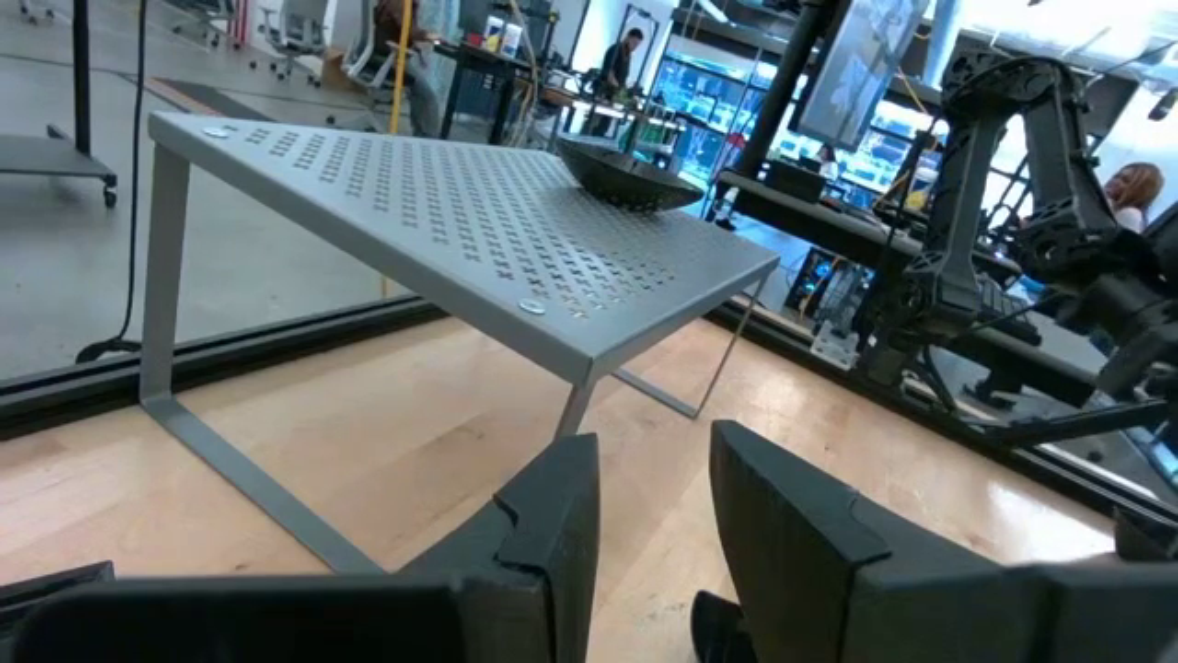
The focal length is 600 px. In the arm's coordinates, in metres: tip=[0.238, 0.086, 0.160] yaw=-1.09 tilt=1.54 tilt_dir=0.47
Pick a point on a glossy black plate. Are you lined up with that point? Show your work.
Glossy black plate: pixel (619, 177)
Where the gripper would land if lowered vertically: below the image
Gap right in the image ≈ 0.000 m
Gap up in the image ≈ 0.305 m
Image right, in the arm's axes = (cos(yaw), sin(yaw)) = (cos(-1.09), sin(-1.09)) = (0.462, -0.887)
Image up, in the arm's axes = (-sin(yaw), cos(yaw)) = (0.887, 0.462)
Move = gap right × image right + gap up × image up = 0.000 × (0.462, -0.887) + 0.305 × (0.887, 0.462) = (0.271, 0.141) m
New position = tip + move = (0.238, 0.086) + (0.271, 0.141) = (0.509, 0.227) m
Distance to move = √(0.271² + 0.141²) = 0.305 m
Lined up (within 0.02 m)? 0.305 ≥ 0.02, so no
